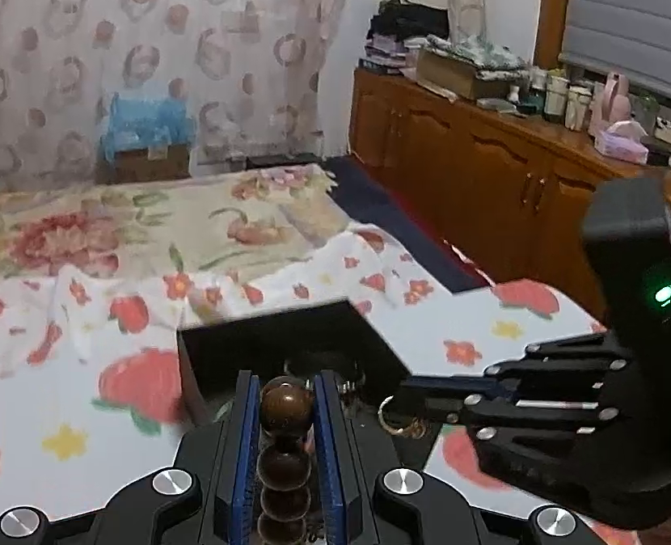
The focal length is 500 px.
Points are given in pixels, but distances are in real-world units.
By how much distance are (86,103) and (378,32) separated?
1352mm

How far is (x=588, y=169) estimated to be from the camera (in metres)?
1.321

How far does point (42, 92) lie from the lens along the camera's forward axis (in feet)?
5.383

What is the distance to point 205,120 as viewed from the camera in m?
2.044

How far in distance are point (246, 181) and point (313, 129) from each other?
953 mm

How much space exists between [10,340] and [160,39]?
1.550 m

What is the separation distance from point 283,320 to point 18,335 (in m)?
0.617

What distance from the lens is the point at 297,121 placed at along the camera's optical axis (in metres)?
2.205

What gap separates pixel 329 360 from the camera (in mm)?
374

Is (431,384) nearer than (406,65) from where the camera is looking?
Yes

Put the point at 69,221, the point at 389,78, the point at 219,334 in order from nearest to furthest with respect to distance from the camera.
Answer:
the point at 219,334 < the point at 69,221 < the point at 389,78

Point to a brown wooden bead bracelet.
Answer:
(286, 489)

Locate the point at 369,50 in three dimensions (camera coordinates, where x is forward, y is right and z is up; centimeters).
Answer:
(221.3, 17.7, 105.7)

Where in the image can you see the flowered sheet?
[6,424]

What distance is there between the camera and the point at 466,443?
332 millimetres

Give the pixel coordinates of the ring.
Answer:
[398, 414]

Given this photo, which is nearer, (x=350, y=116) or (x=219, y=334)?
(x=219, y=334)

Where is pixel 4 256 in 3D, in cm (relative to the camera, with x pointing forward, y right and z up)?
(95.1, -74.9, 3.3)

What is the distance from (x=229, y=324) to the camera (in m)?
0.328

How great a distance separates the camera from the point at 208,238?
1.142 m

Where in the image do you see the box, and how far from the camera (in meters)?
(224, 344), 0.330 meters
